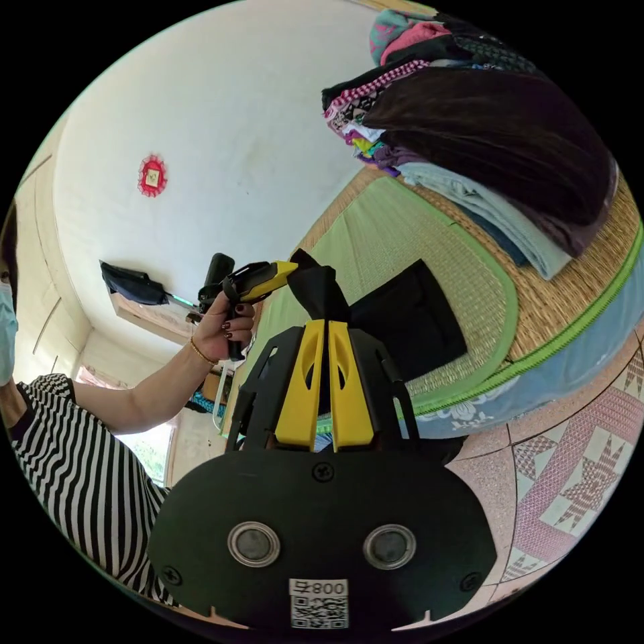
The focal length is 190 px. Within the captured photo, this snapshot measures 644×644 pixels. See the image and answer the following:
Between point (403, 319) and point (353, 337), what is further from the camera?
point (403, 319)

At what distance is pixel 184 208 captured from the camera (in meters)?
0.704

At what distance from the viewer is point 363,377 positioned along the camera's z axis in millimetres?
80

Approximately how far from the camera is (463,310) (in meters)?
0.174

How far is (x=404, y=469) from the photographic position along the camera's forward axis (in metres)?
0.044

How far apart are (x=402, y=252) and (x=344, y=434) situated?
0.319m

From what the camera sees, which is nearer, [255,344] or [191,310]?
[255,344]

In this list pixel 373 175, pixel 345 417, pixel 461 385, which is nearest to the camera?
pixel 345 417

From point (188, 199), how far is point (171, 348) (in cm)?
214.7

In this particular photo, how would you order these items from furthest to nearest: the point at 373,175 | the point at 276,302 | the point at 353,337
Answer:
the point at 276,302 > the point at 373,175 > the point at 353,337

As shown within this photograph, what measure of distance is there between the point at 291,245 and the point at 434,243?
0.895 m

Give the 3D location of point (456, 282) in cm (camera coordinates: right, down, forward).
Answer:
(16.1, -5.6, 19.2)

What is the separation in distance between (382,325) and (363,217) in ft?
1.214

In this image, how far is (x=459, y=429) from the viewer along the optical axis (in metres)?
0.174

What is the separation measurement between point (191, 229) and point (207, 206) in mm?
190

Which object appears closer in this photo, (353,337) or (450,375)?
(353,337)

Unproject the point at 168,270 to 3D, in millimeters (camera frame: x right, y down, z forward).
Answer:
(-1115, -418, 1040)

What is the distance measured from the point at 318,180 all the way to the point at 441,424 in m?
0.957

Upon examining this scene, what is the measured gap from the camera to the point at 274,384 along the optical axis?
7.6 cm

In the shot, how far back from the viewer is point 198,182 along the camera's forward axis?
0.608m

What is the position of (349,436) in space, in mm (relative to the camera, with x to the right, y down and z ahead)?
(9, 38, 60)

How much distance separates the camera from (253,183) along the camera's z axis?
67.9 centimetres

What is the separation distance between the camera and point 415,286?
243 mm
